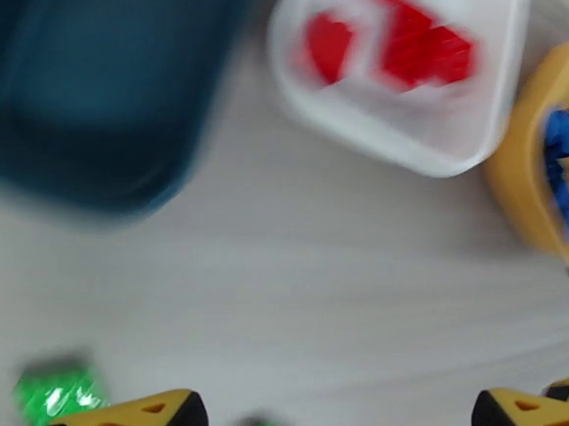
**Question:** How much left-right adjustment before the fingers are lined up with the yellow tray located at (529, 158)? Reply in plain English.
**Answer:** Close to 15.4cm right.

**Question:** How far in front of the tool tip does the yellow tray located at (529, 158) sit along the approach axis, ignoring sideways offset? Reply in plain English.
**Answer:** 21.3cm ahead.

